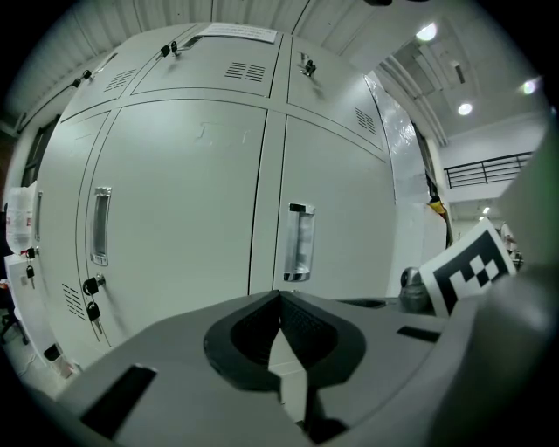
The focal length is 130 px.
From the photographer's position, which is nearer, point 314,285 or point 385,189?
point 314,285

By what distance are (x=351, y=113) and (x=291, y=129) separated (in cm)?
19.4

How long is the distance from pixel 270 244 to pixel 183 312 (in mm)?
147

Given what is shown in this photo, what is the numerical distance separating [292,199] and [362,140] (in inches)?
9.06

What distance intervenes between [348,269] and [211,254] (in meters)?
0.216

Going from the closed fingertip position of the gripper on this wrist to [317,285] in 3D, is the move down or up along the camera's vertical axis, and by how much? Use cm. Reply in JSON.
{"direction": "down", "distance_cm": 4.1}

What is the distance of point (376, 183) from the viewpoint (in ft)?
0.783

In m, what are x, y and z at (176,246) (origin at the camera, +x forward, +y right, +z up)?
(0.132, -0.120, -0.026)

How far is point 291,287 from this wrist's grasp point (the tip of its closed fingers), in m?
0.074

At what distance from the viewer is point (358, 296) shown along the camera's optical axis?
8.60 inches

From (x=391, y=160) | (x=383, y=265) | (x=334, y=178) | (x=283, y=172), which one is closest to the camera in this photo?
(x=283, y=172)

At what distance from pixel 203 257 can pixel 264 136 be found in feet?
0.590

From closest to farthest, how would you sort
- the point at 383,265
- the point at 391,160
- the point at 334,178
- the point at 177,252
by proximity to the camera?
the point at 177,252
the point at 334,178
the point at 383,265
the point at 391,160

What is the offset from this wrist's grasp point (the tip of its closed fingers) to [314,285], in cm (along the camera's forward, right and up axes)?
(7.6, 4.5, -4.0)

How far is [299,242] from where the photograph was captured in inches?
7.04

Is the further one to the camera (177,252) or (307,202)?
(307,202)

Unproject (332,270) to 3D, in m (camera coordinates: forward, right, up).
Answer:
(0.197, 0.086, -0.073)

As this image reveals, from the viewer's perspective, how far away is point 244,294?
0.155 m

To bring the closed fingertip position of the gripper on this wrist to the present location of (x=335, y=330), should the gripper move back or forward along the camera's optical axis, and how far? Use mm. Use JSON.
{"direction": "back", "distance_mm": 61}

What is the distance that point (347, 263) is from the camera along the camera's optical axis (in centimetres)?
20.7

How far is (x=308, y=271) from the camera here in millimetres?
183

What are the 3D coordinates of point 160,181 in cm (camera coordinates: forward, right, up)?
(12.5, -14.5, 5.4)

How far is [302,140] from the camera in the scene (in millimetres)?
185

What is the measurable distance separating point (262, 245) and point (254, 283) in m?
0.050

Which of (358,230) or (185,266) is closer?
(185,266)

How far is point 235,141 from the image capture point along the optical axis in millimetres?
154

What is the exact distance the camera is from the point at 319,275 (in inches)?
7.43
